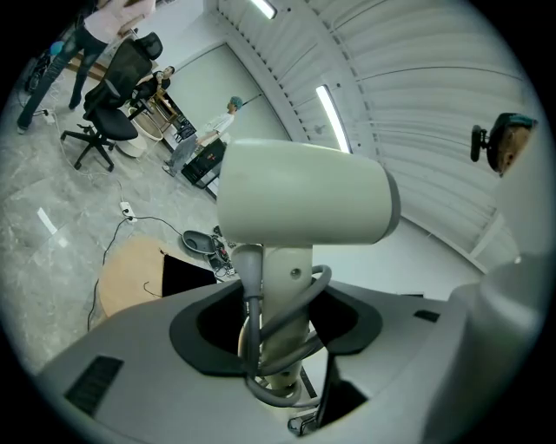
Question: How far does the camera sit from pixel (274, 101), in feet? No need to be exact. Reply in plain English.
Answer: Roughly 8 feet.

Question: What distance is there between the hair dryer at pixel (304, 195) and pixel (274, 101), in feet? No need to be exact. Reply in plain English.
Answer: ~12 feet

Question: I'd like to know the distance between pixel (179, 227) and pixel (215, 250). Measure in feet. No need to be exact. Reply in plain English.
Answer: Estimated: 2 feet.

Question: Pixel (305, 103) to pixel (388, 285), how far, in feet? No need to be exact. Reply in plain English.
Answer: Close to 12 feet.

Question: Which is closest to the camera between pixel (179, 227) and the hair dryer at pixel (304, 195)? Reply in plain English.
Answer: Should be the hair dryer at pixel (304, 195).

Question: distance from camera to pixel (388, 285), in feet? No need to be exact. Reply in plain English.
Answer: I'd estimate 4 feet.

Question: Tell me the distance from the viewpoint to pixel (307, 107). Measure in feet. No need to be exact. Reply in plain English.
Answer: About 7 feet from the camera.

